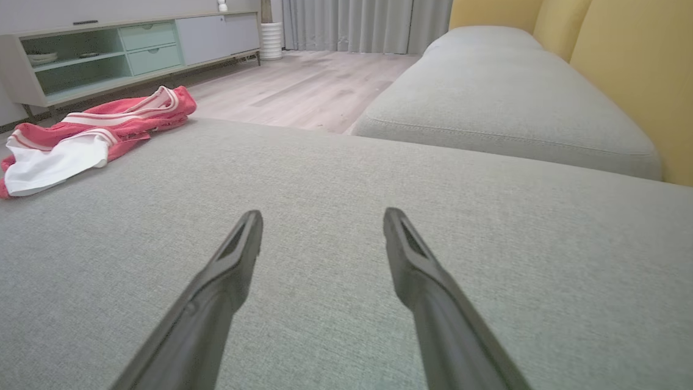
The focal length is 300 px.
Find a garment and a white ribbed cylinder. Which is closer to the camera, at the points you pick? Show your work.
Garment: pixel (56, 151), depth ≈ 38.8 cm
White ribbed cylinder: pixel (270, 28), depth ≈ 323.9 cm
Compare the depths: 38.8 < 323.9
Answer: garment
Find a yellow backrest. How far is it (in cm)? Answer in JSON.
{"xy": [642, 46], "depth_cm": 67.8}
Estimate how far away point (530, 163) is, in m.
0.36
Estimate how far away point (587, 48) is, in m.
1.06
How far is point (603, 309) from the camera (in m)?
0.18
